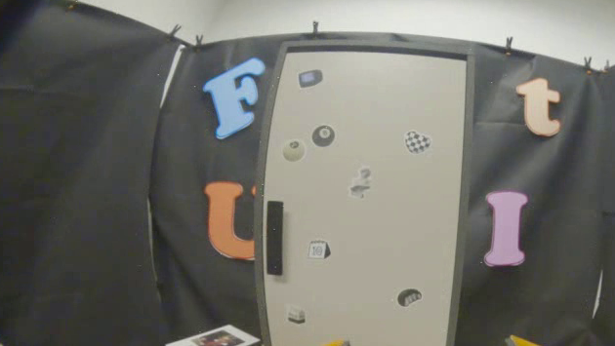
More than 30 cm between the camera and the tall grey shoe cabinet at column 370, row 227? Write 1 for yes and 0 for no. 1
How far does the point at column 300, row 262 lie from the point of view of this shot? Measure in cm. 55.3 cm
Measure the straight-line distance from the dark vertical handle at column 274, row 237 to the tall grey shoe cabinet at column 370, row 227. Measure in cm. 17.3 cm
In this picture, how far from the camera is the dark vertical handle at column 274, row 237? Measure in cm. 56.5 cm
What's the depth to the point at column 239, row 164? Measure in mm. 1296 mm
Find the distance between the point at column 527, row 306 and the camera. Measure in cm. 95.3 cm
